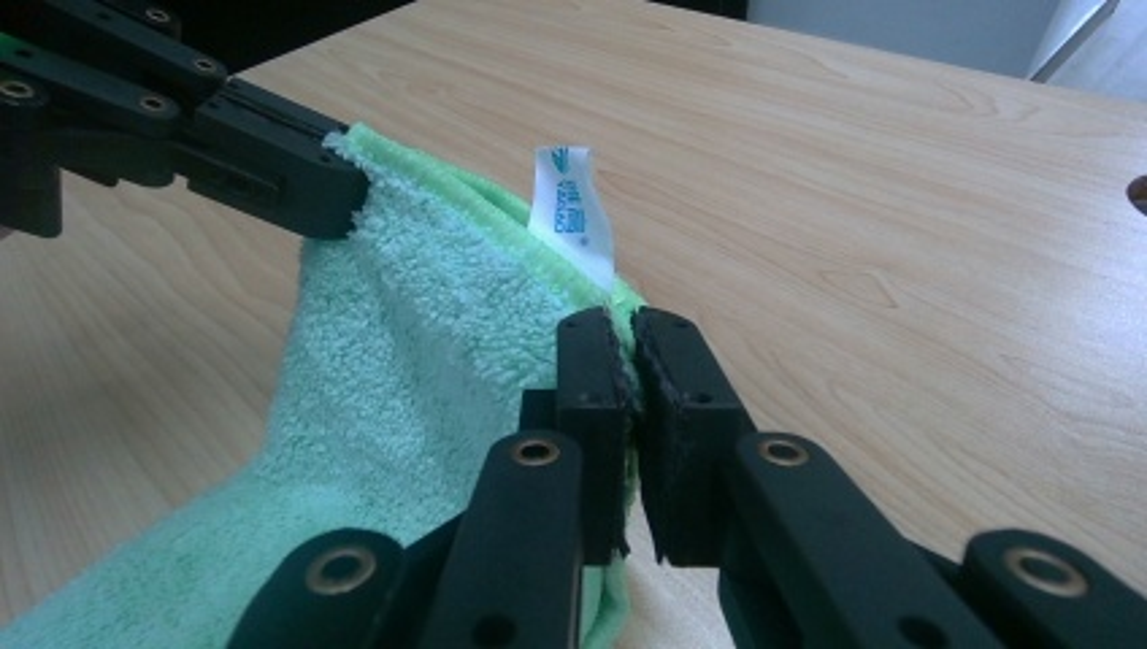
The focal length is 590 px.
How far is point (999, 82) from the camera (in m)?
0.335
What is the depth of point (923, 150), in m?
0.296
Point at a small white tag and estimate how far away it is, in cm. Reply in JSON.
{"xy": [566, 214], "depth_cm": 10.3}
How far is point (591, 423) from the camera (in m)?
0.073
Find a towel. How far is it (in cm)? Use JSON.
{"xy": [436, 298], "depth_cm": 12.0}
